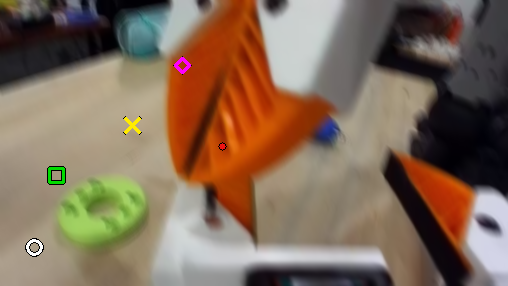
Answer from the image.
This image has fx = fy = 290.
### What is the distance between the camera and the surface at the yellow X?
19.0 in

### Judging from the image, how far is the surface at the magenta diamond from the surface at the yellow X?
16.6 in

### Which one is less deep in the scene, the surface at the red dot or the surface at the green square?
the surface at the red dot

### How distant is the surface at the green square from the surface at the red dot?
14.9 in

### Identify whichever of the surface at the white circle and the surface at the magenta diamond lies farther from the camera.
the surface at the white circle

